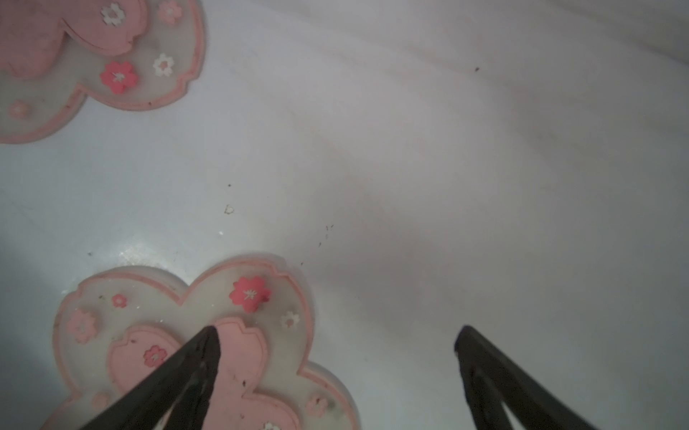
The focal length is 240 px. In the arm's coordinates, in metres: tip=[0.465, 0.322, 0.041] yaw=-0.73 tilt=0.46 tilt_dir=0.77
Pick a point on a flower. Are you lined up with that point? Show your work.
Flower: pixel (249, 294)
Where the gripper would land: (330, 311)
Error right in the picture ≈ -0.040 m
Error up in the picture ≈ 0.009 m
Picture right, in the arm's axes = (cos(yaw), sin(yaw)) = (cos(-0.73), sin(-0.73)) = (0.745, -0.667)
Picture up, in the arm's axes = (-sin(yaw), cos(yaw)) = (0.667, 0.745)
Move = error right × picture right + error up × picture up = -0.040 × (0.745, -0.667) + 0.009 × (0.667, 0.745) = (-0.024, 0.033) m
Target = tip + move = (0.465, 0.322) + (-0.024, 0.033) = (0.441, 0.355) m
Length of the move = √((-0.024)² + 0.033²) = 0.041 m
Lined up (within 0.02 m)? 0.041 ≥ 0.02, so no
